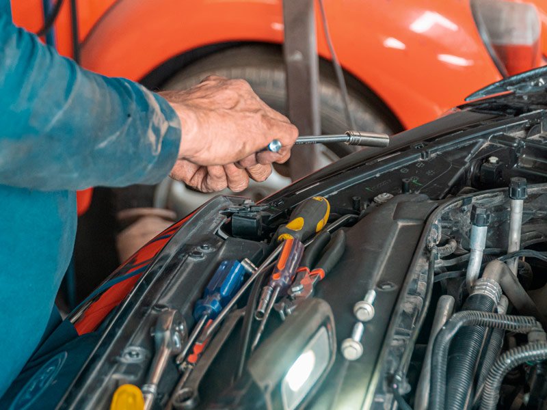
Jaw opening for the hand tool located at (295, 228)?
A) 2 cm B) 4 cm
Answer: B
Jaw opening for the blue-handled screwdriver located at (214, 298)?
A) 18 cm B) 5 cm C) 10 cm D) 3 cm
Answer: D
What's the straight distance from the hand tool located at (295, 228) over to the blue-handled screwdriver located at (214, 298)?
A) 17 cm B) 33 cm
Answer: A
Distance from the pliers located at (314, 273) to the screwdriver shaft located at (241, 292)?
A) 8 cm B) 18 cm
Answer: A
